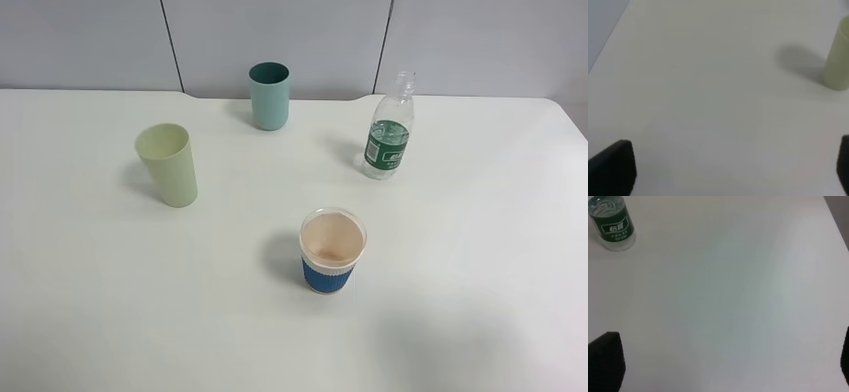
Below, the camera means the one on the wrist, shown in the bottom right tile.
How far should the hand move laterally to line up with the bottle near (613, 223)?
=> left by 0.181 meters
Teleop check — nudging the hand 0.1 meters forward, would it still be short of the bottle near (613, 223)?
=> yes
